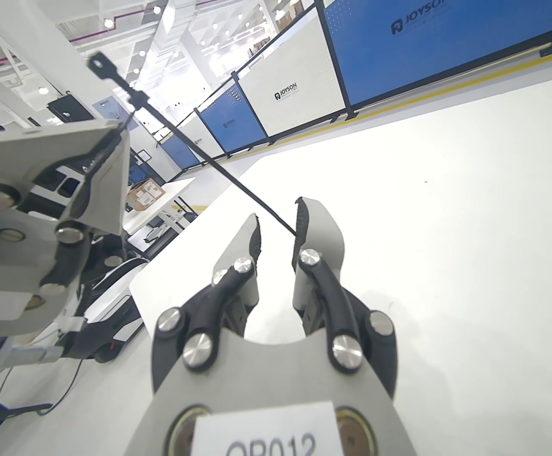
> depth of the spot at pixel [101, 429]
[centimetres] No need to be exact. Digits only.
108
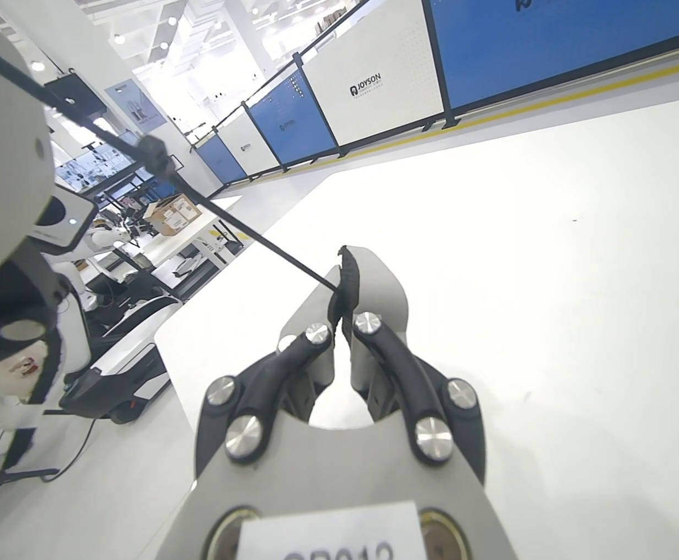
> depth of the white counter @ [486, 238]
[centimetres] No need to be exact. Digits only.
26
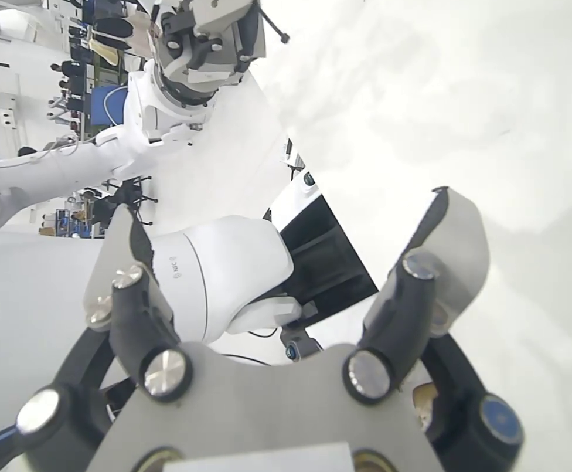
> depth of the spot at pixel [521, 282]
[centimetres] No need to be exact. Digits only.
21
